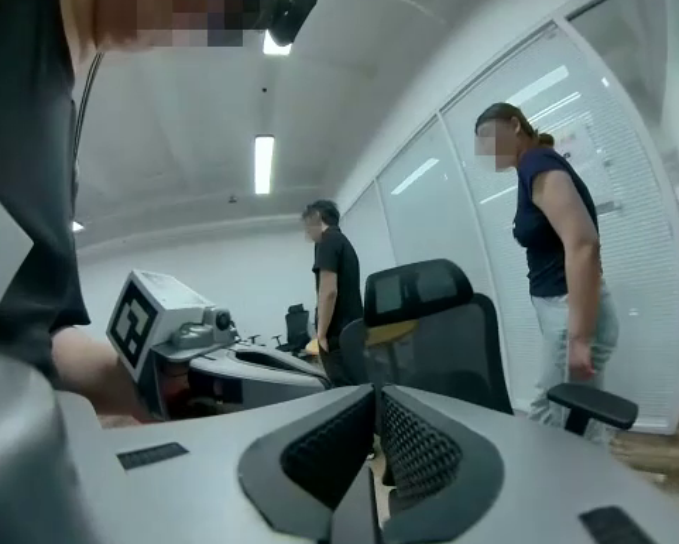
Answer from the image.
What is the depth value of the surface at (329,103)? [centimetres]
243.0 centimetres
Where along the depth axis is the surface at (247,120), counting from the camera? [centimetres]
246.6 centimetres
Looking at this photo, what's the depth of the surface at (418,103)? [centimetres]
160.1 centimetres
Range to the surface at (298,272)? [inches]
171.1 inches
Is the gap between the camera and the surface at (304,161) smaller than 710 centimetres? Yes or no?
yes
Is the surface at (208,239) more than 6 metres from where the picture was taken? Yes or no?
no
